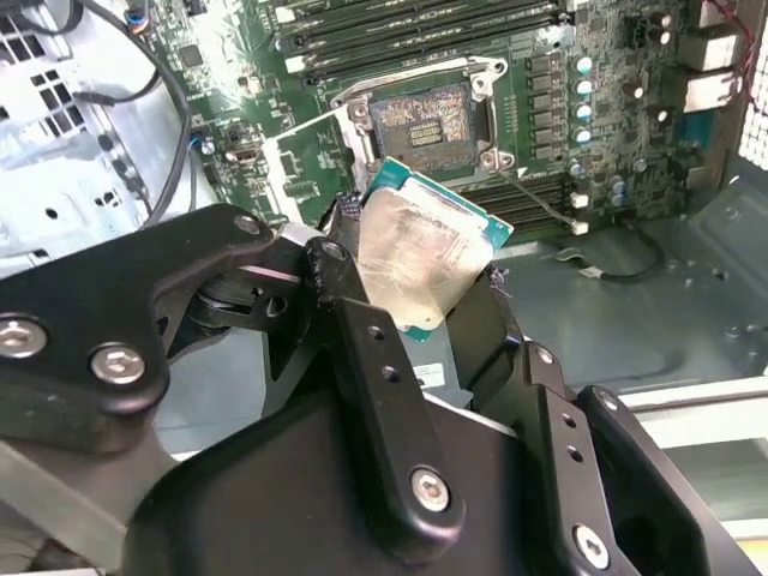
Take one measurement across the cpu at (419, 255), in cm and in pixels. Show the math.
True size ≈ 4.1 cm
Opposite edges: (359, 219), (469, 286)
Size in the image = √((469 - 359)² + (286 - 219)²) = 129 px
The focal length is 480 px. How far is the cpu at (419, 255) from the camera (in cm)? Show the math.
Distance from the camera = focal length · true size / size in the image = 480 · 4.1 / 129 = 15.3 cm
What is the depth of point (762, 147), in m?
0.24
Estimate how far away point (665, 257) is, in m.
0.29
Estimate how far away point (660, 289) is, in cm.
26.9
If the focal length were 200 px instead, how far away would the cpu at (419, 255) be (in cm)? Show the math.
Distance from the camera = focal length · true size / size in the image = 200 · 4.1 / 129 = 6.4 cm
